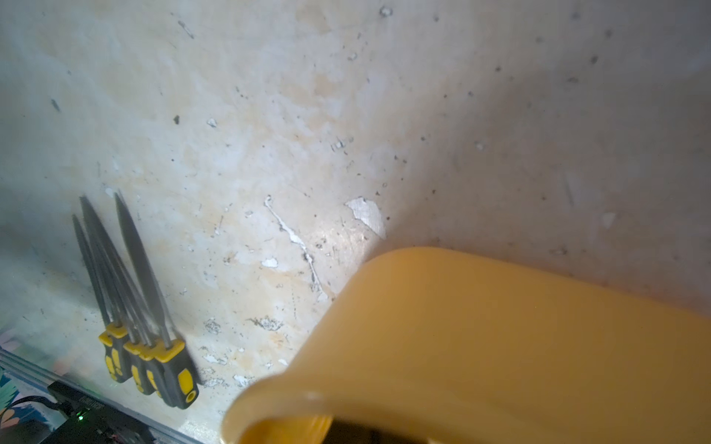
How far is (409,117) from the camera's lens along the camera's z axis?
8.2 cm

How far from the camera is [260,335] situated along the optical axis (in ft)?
0.529

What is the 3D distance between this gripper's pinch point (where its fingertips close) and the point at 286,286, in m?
0.061

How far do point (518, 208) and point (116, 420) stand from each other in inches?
20.21

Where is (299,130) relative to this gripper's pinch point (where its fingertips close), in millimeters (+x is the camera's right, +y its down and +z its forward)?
(-26, -82, 0)

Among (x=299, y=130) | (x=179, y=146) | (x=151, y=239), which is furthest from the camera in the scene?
(x=151, y=239)

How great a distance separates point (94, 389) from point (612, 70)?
56.0 centimetres

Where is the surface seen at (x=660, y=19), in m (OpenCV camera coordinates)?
(0.069, -0.043, 0.058)

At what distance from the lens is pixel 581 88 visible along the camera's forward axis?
2.63 inches

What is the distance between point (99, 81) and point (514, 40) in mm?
173

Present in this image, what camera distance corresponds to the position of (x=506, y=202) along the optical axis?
0.084 m

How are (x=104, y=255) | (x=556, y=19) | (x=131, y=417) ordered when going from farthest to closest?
1. (x=131, y=417)
2. (x=104, y=255)
3. (x=556, y=19)

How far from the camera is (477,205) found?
8.7 centimetres

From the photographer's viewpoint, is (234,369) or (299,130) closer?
(299,130)

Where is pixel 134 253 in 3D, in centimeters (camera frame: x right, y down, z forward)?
(-15.5, 2.3, 16.6)

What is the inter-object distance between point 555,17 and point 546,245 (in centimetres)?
6.3

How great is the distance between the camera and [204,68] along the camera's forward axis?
97 mm

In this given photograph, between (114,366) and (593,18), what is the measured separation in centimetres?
36.7

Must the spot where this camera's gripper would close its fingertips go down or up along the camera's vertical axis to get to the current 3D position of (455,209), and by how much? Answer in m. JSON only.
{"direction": "up", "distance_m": 0.053}

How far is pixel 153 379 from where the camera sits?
0.206 metres

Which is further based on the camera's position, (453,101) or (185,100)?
(185,100)

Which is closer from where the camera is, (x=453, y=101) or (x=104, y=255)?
(x=453, y=101)

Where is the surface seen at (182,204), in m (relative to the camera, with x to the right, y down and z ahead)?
(-0.099, -0.006, 0.133)

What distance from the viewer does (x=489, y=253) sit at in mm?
93

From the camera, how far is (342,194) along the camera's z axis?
0.101 metres

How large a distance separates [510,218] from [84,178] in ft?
0.753

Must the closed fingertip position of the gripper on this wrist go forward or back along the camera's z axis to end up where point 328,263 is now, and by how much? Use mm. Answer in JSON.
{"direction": "forward", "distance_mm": 23}
